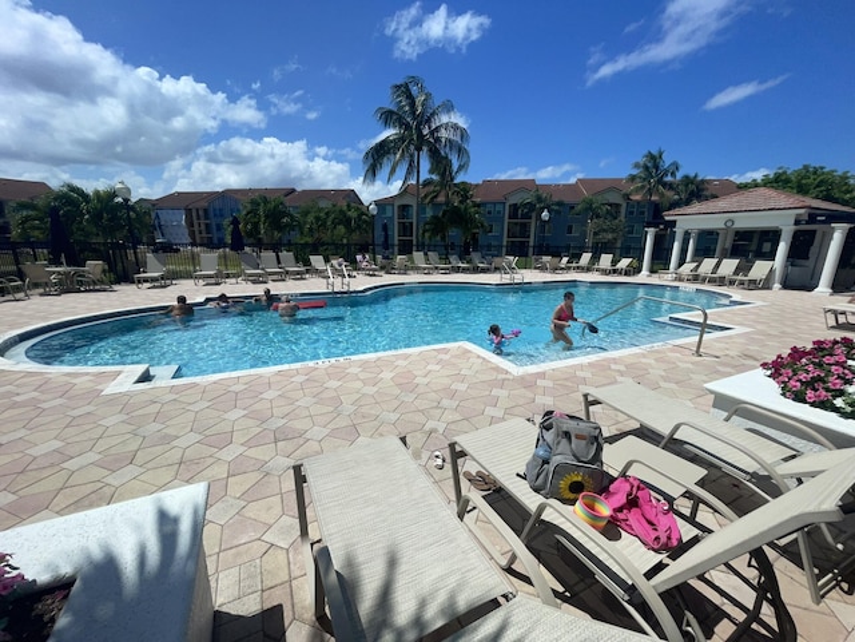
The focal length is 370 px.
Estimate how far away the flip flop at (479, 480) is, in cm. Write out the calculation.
Endpoints: (467, 470), (489, 491)
True size ~ 24.9 cm
Apparent size = sqrt((489 - 467)**2 + (491 - 470)**2) = 30 px
Distance from the camera = focal length * true size / apparent size = 370 * 24.9 / 30 = 307.1 cm
